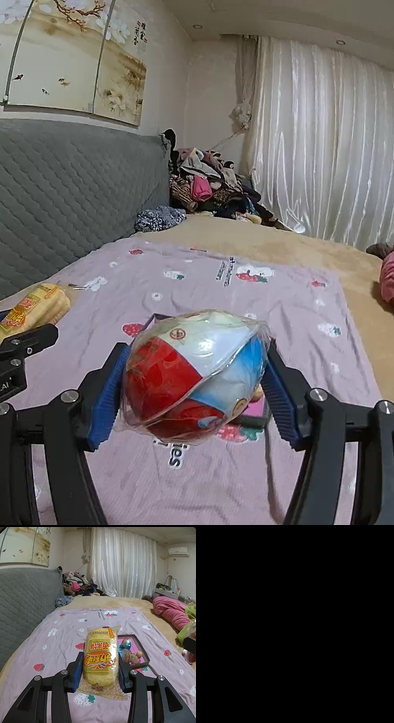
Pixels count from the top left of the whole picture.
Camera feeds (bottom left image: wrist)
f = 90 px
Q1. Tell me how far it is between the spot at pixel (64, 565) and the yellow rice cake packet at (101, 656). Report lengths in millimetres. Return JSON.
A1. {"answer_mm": 2907}

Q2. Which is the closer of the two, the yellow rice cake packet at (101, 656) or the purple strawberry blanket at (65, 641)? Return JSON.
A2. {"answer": "yellow rice cake packet"}

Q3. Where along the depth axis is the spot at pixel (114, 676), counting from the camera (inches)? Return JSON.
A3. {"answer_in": 3.2}

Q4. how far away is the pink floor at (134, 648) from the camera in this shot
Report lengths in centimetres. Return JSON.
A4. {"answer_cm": 49.3}

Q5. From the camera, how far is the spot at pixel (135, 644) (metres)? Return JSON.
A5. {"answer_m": 0.520}

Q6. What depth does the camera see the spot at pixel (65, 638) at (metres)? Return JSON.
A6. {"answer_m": 0.562}

